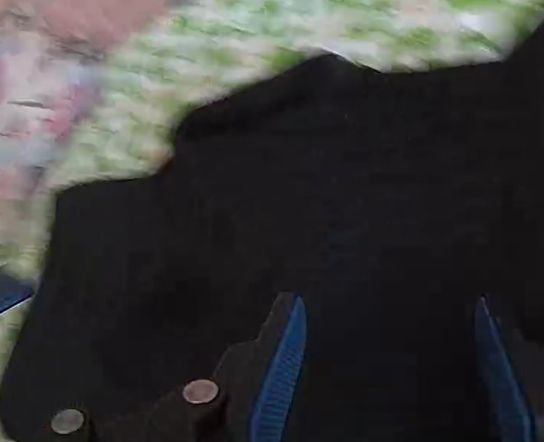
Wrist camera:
In camera coordinates, pixel (x=253, y=127) has a depth of 289 mm.
The estimated distance from pixel (x=462, y=215) to pixel (x=253, y=127) is 158 mm.
In the comparison between pixel (x=171, y=69) and pixel (x=408, y=96), the closer to the camera is pixel (x=408, y=96).
In terms of distance to the camera, between pixel (x=347, y=114) and pixel (x=462, y=215) the larger belongs to pixel (x=347, y=114).
The distance between the lens and pixel (x=39, y=225) is 584 mm.
Between pixel (x=171, y=69) and pixel (x=408, y=96), the distance is 349 mm.
